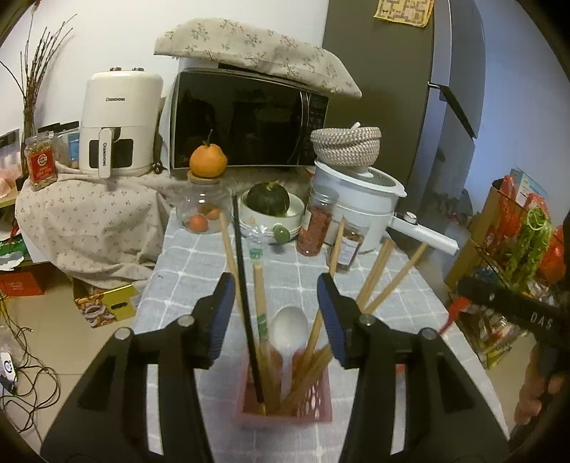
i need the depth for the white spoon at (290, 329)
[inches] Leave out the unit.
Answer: 6.6
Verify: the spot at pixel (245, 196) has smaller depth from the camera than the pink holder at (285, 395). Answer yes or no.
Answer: No
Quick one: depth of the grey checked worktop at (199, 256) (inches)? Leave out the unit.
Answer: 16.0
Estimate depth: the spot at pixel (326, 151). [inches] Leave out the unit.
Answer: 18.2
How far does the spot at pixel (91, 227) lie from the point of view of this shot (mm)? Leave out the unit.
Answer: 402
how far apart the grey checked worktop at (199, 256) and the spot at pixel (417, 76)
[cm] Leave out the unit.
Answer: 79.7
